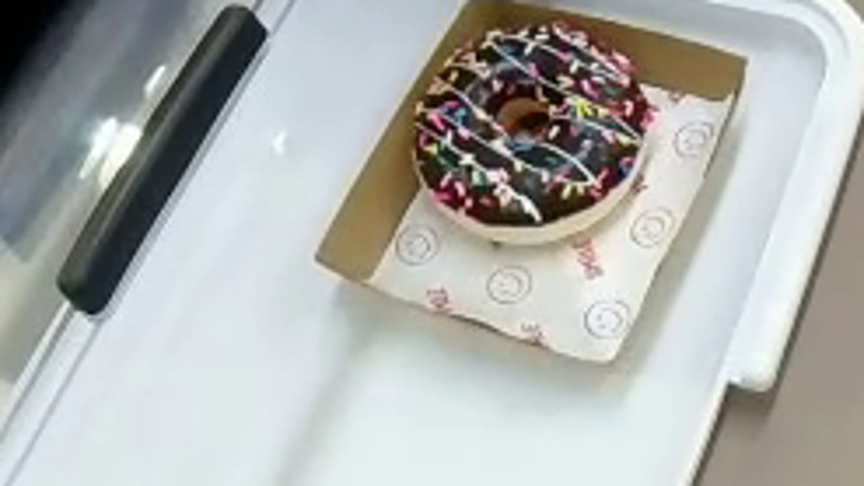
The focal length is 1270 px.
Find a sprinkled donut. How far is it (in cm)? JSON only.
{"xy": [533, 120], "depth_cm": 49.9}
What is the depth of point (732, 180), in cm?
49.4
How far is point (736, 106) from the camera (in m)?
0.502
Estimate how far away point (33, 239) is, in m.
0.348
